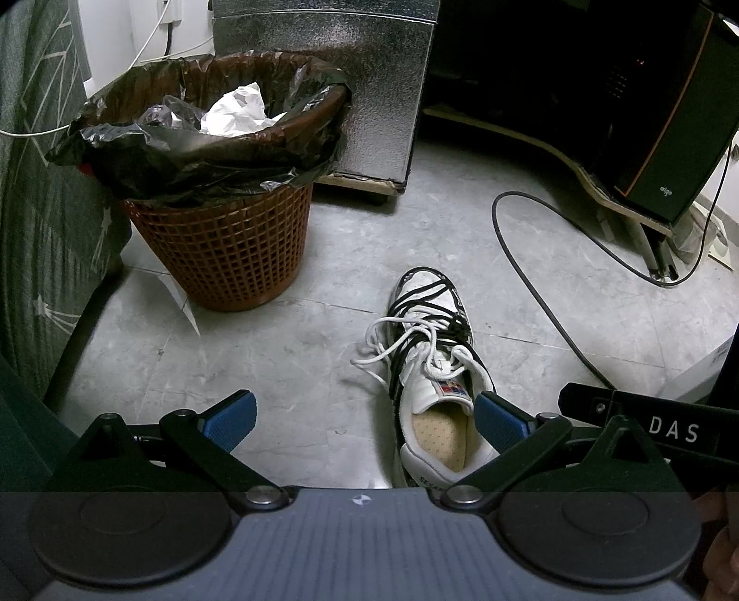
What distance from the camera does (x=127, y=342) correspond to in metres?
0.399

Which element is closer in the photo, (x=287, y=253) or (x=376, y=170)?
(x=287, y=253)

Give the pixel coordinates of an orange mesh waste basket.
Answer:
(231,249)

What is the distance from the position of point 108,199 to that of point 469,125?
0.669 meters

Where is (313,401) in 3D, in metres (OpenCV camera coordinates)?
(-0.059, 0.106, 0.392)

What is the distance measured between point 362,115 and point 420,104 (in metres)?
0.082

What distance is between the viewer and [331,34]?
12.93 inches

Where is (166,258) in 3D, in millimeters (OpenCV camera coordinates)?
(-221, -58, 340)

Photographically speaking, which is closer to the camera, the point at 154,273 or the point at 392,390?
the point at 392,390

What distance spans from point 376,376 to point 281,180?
9.95 inches

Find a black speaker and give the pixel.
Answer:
(669,115)

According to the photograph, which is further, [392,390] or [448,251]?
[448,251]

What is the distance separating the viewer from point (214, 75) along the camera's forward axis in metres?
0.348

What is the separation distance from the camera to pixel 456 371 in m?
0.323

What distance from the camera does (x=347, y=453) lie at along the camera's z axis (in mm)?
362

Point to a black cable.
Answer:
[526,280]

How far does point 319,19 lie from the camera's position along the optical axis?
311 millimetres

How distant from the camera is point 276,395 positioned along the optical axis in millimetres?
390

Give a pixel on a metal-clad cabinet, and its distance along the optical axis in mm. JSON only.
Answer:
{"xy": [369, 92], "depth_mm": 397}

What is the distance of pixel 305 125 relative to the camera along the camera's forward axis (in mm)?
240

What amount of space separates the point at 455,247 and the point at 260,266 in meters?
0.323
